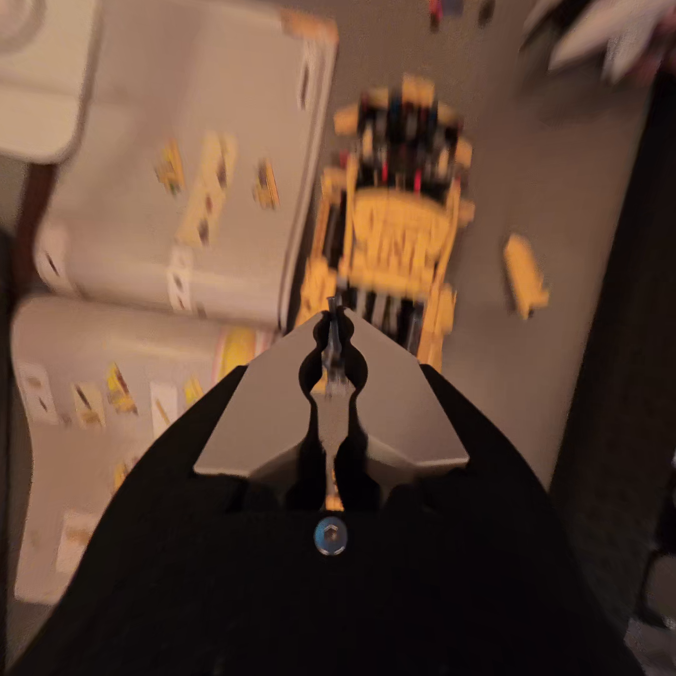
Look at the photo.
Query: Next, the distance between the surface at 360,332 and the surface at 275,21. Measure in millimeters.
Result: 304 millimeters.
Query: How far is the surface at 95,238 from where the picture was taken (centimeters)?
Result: 21.6 centimeters.
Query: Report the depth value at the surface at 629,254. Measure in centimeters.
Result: 25.9 centimeters.
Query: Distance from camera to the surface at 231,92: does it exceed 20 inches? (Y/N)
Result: N.
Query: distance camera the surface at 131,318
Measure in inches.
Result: 8.6 inches.
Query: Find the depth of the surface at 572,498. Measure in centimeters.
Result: 26.0 centimeters.
